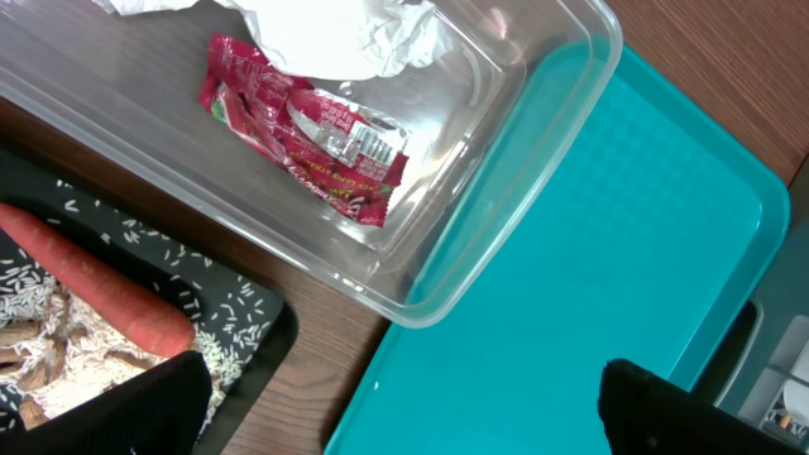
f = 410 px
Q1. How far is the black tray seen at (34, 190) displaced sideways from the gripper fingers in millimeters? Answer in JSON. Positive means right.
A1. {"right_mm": -215}

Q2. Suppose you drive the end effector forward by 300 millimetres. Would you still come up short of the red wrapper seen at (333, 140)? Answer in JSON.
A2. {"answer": false}

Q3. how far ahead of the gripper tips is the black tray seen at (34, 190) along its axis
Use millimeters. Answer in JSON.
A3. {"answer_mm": 151}

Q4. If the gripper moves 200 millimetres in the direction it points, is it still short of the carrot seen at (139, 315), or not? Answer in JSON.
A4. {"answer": false}

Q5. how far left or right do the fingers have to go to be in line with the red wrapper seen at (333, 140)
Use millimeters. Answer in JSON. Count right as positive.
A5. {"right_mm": -45}

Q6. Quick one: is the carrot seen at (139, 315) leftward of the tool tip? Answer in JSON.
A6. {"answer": true}

